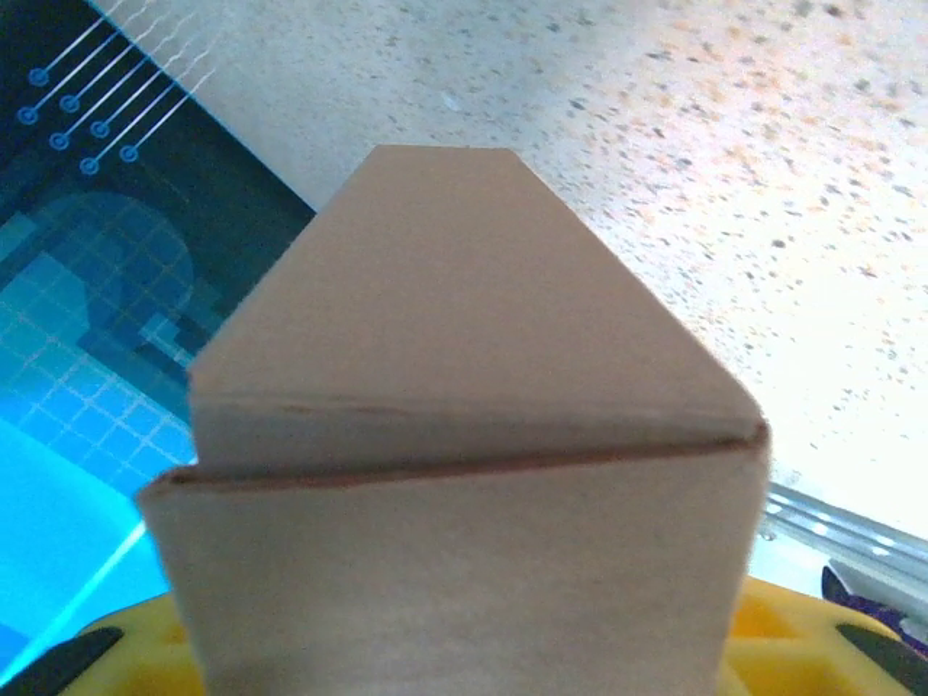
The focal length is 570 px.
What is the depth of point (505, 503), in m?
0.04
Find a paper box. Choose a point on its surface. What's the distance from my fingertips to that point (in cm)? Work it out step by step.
Where the fingertips would meet: pixel (474, 564), depth ≈ 9.3 cm
Paper box: pixel (479, 477), depth ≈ 4.1 cm
Ahead = object depth - fingertip depth = 4.1 - 9.3 = -5.2 cm
Right of the fingertips ≈ 0.0 cm
Down from the fingertips ≈ -2.6 cm
Straight-line distance = sqrt(ahead^2 + right^2 + down^2) = sqrt((-5.2)^2 + 0.0^2 + (-2.6)^2) = 5.8 cm
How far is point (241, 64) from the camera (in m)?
0.39
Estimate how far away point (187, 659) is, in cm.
5.7
